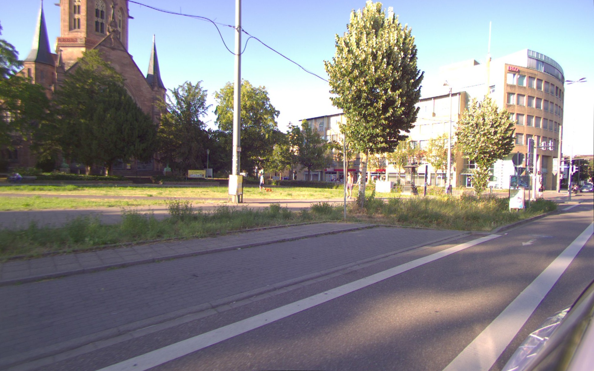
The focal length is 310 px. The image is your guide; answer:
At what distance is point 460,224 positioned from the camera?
10.3 m

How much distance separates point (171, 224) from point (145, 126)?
32983mm

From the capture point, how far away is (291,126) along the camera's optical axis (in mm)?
54918

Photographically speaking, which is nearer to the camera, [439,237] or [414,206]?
[439,237]

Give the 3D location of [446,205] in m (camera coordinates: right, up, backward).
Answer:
(6.54, -0.95, -13.12)

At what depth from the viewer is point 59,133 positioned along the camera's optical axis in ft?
105

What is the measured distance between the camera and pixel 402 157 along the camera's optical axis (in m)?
70.5

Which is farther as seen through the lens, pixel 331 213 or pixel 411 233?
pixel 331 213

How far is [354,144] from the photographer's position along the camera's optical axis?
42.1 ft

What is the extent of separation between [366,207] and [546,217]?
8.67 m

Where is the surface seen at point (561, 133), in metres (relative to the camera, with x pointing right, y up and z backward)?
(56.27, 9.88, -64.38)

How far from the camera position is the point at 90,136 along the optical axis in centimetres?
3264

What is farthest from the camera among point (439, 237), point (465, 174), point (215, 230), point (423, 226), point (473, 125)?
point (465, 174)

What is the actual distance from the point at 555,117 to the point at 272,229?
76.8m

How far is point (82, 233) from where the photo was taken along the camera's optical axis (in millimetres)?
6339

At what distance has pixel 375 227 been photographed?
9.50 metres

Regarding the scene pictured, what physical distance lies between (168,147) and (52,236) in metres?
38.1

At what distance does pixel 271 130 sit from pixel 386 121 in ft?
104

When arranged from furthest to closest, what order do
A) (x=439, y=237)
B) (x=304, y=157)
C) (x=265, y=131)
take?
(x=304, y=157) > (x=265, y=131) > (x=439, y=237)

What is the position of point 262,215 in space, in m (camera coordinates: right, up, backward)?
(-0.97, -1.02, -9.70)

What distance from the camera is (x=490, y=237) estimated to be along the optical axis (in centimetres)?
853

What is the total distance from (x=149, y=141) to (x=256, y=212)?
31.9 m
